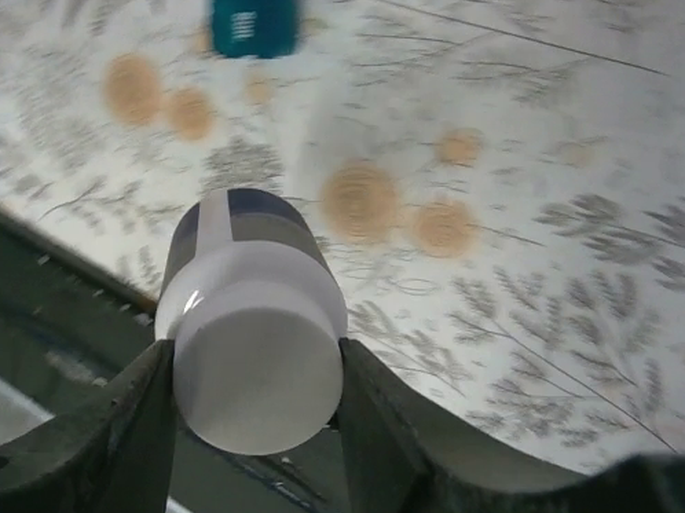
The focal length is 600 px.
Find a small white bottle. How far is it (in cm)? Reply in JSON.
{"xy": [253, 318], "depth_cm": 12.9}
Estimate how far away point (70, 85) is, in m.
0.356
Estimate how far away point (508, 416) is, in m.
0.291
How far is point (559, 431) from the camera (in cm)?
28.2
